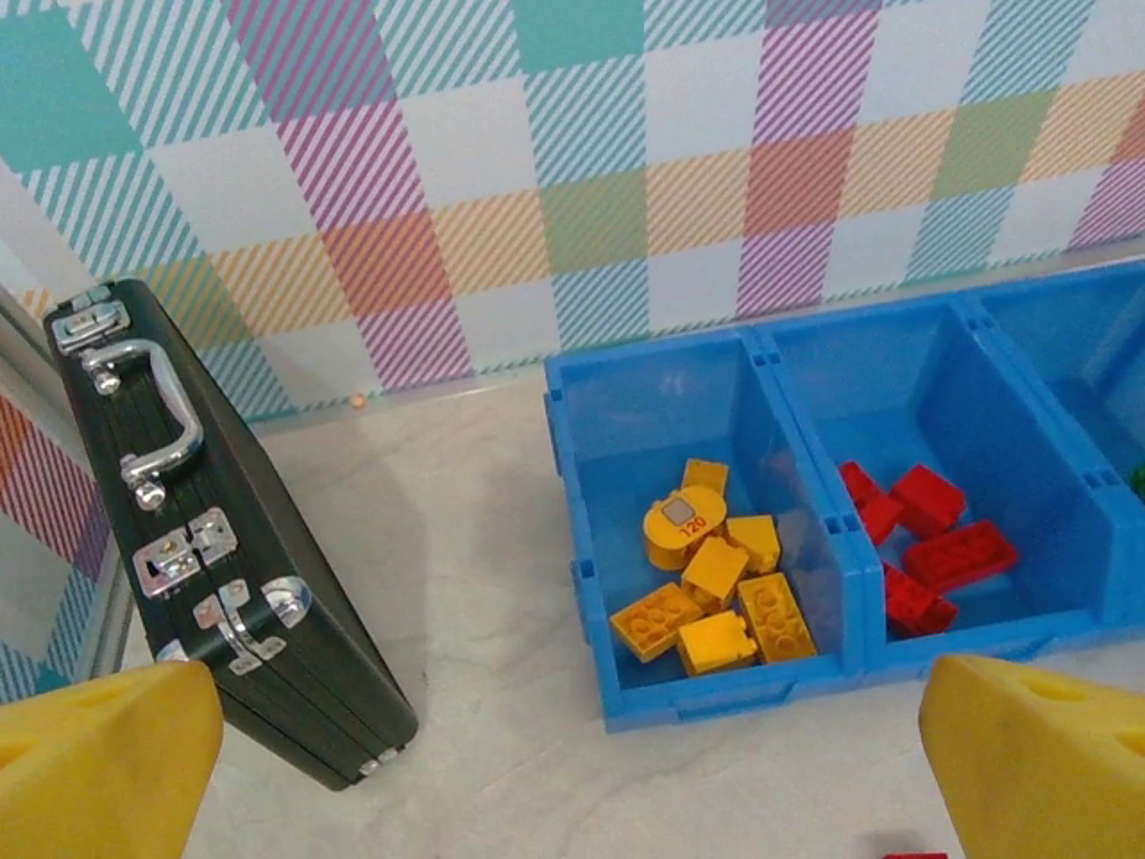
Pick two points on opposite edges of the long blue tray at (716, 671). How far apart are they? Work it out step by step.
Physical size: about 24.6 cm
Edge pixels: (840, 313), (900, 676)
Size in the image = sqrt((900 - 840)^2 + (676 - 313)^2) = 368 px
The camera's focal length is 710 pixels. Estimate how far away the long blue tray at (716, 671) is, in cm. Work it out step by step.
Distance from the camera = focal length * physical size / size in the image = 710 * 24.6 / 368 = 47.5 cm
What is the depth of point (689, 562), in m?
0.505
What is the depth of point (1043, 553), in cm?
44.3
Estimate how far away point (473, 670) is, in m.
0.482
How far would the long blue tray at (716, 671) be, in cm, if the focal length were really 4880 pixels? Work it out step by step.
Distance from the camera = focal length * physical size / size in the image = 4880 * 24.6 / 368 = 326.2 cm
